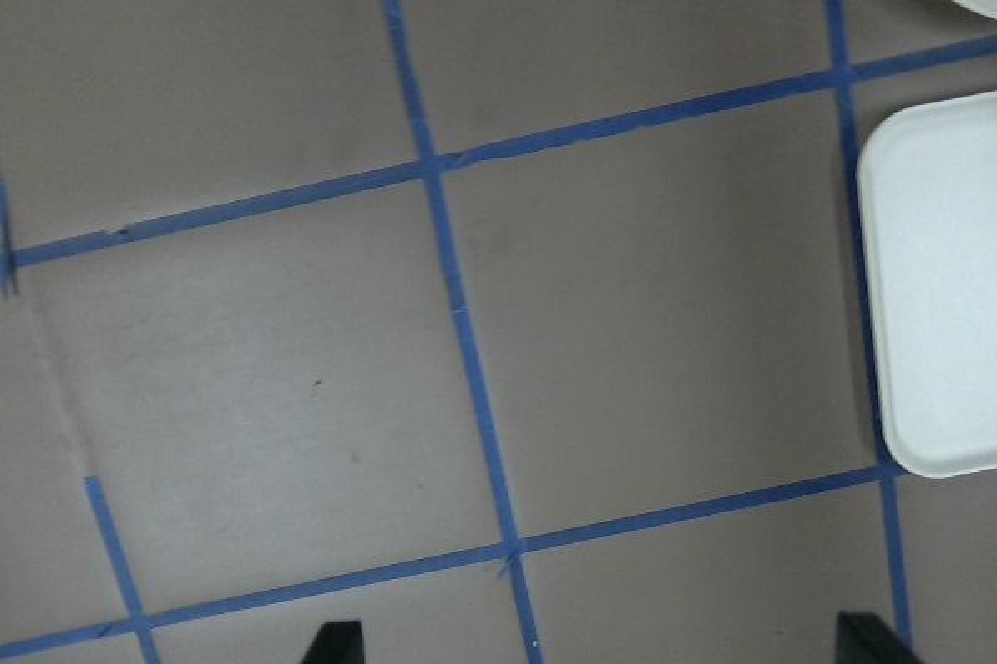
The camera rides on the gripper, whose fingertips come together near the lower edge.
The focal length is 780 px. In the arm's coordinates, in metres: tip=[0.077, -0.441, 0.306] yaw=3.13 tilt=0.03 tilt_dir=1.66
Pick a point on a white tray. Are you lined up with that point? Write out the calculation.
White tray: at (962, 179)
Going straight down, the gripper lands at: (557, 378)
Gap right in the picture ~ 0.239 m
Gap up in the picture ~ 0.113 m
Picture right, in the arm's axes = (cos(yaw), sin(yaw)) = (cos(3.13), sin(3.13)) = (-1.000, 0.012)
Picture up, in the arm's axes = (-sin(yaw), cos(yaw)) = (-0.012, -1.000)
Move = gap right * picture right + gap up * picture up = 0.239 * (-1.000, 0.012) + 0.113 * (-0.012, -1.000) = (-0.240, -0.110) m
New position = tip + move = (0.077, -0.441) + (-0.240, -0.110) = (-0.163, -0.551) m
Distance to move = sqrt((-0.240)**2 + (-0.110)**2) = 0.264 m
Lined up (within 0.02 m)? 0.264 >= 0.02, so no
